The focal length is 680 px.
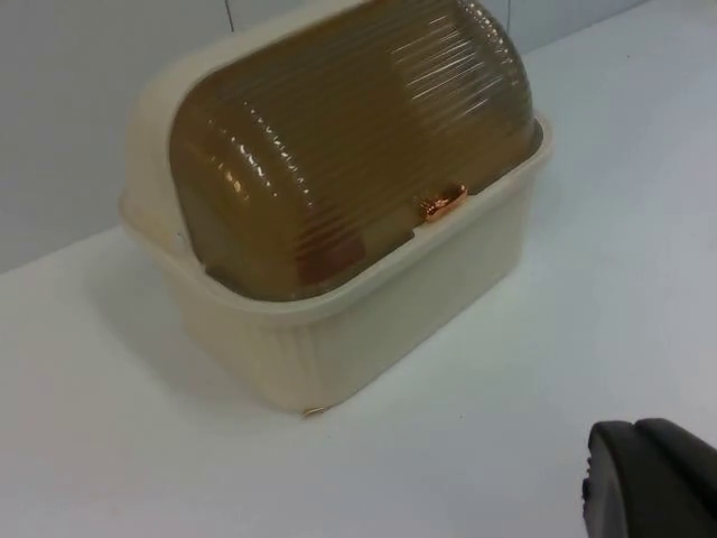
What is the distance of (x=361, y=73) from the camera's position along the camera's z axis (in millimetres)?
492

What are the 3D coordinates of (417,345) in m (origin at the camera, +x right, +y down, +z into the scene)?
(0.047, 0.055, 0.587)

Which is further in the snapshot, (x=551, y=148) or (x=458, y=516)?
(x=551, y=148)

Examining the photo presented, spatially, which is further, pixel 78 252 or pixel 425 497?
pixel 78 252

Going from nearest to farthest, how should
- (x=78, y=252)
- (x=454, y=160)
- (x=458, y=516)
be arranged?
(x=458, y=516) < (x=454, y=160) < (x=78, y=252)

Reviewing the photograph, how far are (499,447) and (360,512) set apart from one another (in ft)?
0.369

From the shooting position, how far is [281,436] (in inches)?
20.97

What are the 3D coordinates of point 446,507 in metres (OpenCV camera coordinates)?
(0.057, 0.156, 0.475)

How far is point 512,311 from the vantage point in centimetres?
61.1

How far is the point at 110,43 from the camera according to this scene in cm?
66.9

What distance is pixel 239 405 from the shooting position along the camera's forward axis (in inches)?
22.07

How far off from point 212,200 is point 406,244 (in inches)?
5.54

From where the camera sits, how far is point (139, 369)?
0.601m

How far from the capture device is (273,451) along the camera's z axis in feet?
1.717

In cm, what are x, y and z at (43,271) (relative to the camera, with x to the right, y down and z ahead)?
(-33.2, -1.0, 72.0)

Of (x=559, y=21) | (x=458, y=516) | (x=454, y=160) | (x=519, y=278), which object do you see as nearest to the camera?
(x=458, y=516)

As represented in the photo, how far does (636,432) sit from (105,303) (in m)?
0.632

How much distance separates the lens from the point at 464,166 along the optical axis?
0.527 m

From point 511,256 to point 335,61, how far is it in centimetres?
25.4

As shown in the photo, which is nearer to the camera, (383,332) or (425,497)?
(425,497)

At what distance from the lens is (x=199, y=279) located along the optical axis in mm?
492

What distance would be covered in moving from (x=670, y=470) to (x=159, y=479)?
476 mm

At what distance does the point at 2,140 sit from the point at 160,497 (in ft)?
1.261
